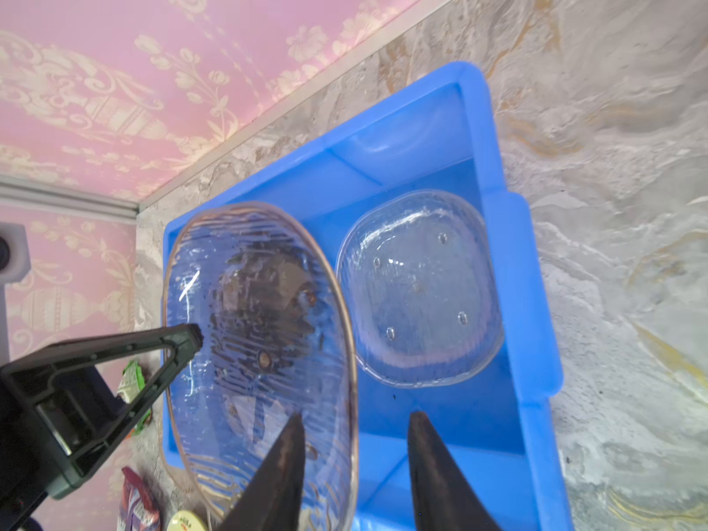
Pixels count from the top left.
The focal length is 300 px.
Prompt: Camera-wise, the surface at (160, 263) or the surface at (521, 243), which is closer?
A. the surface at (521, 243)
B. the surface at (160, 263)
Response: A

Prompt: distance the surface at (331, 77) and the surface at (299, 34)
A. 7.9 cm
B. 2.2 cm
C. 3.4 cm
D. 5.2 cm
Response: D

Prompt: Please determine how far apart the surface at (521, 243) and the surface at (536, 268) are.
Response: 1.3 cm

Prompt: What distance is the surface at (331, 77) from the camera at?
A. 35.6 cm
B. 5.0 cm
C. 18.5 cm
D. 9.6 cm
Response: A

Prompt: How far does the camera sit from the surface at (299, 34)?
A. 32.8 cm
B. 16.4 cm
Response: A

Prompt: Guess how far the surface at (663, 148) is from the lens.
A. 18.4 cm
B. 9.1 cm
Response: A

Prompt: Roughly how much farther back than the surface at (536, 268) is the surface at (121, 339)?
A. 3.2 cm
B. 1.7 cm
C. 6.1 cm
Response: A

